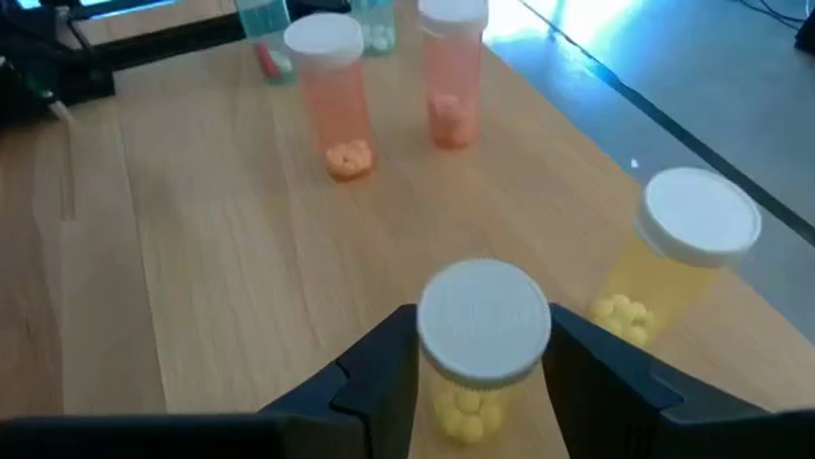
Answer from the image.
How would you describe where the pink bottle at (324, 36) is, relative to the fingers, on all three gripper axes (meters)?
0.051 metres to the left, 0.070 metres up and 0.067 metres forward, gripper frame.
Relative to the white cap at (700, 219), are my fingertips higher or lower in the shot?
In the shot, the fingertips appear lower than the white cap at (700, 219).
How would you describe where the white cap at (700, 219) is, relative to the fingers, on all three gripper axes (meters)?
0.047 metres to the right, 0.026 metres up and 0.001 metres back, gripper frame.
